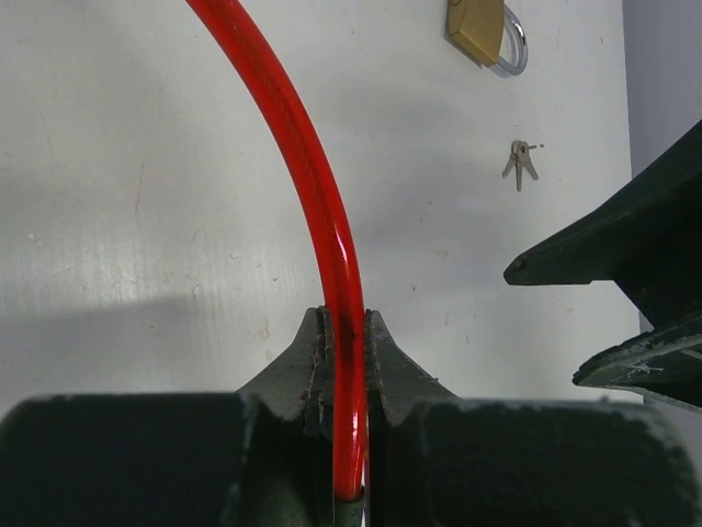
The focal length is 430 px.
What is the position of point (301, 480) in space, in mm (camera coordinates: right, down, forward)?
(-7, 30, 61)

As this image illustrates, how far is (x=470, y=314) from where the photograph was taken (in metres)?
0.334

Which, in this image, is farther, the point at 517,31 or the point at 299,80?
the point at 517,31

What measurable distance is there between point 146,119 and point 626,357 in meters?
0.210

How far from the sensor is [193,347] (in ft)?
0.656

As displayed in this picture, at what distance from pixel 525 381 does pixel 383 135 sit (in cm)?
25.5

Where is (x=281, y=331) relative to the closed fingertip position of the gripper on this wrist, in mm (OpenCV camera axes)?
(-37, 16, 80)

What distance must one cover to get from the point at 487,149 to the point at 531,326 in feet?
0.540

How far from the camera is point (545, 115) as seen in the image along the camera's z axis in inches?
16.51

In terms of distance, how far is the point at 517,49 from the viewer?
38.1cm

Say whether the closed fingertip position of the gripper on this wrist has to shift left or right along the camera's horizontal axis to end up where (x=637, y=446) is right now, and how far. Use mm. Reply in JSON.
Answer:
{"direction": "right", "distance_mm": 21}

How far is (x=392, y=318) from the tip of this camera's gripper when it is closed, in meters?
0.135

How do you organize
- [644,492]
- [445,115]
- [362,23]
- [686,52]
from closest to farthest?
1. [644,492]
2. [362,23]
3. [445,115]
4. [686,52]

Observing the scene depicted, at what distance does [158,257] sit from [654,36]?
0.684 m

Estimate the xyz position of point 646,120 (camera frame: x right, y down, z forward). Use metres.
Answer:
(0.399, -0.199, 0.574)

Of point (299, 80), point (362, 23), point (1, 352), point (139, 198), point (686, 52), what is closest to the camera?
point (1, 352)

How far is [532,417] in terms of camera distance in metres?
0.033

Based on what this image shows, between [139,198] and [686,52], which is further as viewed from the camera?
[686,52]

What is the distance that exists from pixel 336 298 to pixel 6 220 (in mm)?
128

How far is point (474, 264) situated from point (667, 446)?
1.037 ft

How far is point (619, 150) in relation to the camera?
540 millimetres

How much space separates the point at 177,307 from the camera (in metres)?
0.196

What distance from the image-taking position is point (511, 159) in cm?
37.7

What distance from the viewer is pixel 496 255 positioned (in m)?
0.359

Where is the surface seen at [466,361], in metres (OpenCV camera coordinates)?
(0.088, 0.072, 0.330)

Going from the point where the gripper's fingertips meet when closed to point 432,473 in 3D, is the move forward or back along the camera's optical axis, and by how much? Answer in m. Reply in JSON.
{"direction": "back", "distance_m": 0.112}

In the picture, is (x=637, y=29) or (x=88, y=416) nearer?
(x=88, y=416)
